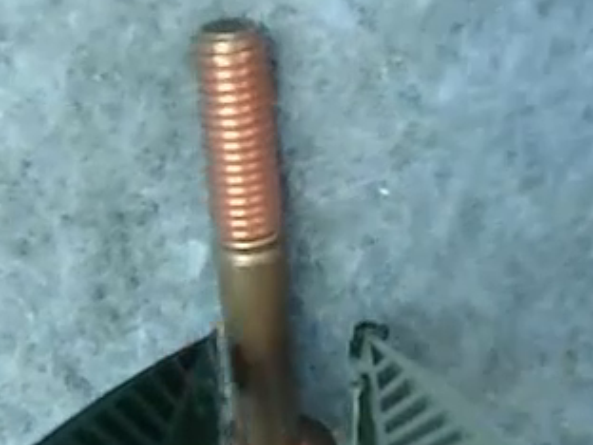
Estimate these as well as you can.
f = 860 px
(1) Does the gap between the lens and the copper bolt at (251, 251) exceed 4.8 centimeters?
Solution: yep
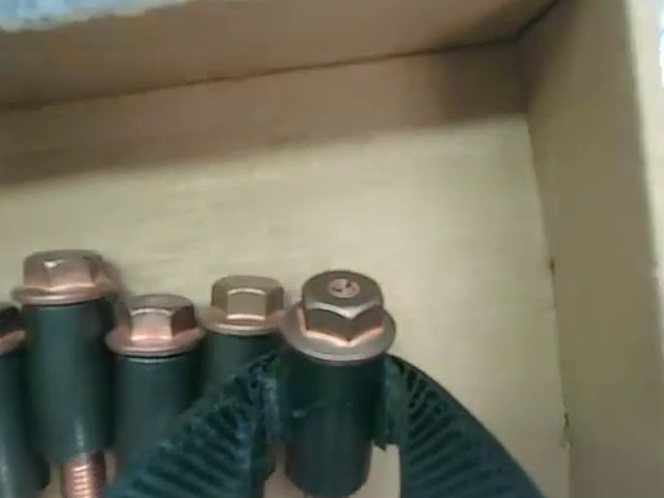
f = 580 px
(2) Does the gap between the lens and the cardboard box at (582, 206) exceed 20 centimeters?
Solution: nope
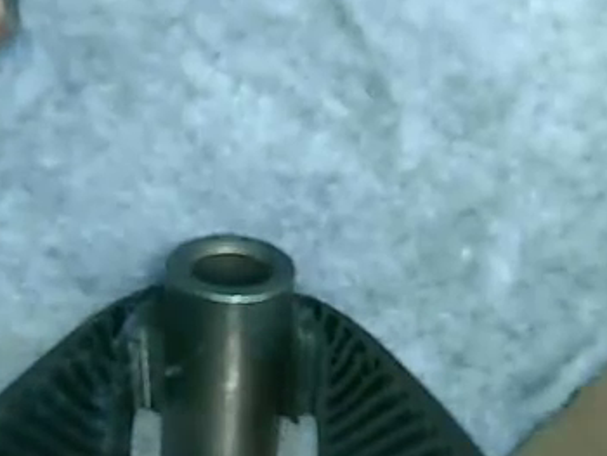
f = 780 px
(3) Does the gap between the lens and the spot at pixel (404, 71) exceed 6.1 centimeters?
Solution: yep
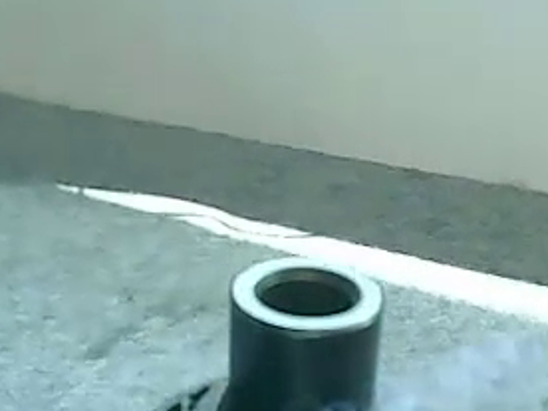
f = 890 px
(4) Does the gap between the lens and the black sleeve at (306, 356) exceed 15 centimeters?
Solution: nope
